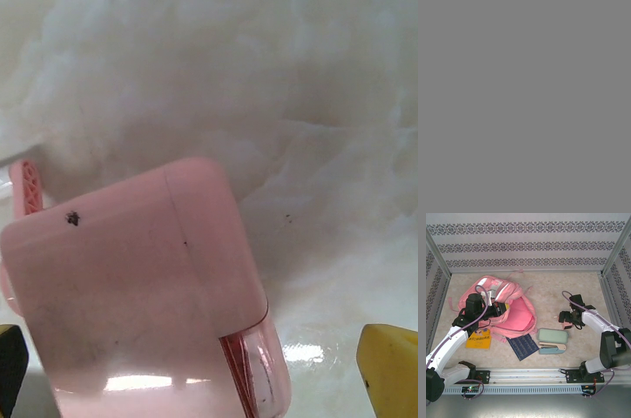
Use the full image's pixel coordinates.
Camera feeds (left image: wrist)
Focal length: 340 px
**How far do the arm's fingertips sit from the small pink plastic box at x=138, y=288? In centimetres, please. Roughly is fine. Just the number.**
2

